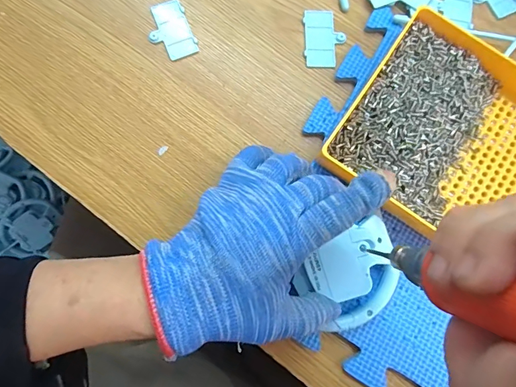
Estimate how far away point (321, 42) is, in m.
0.339
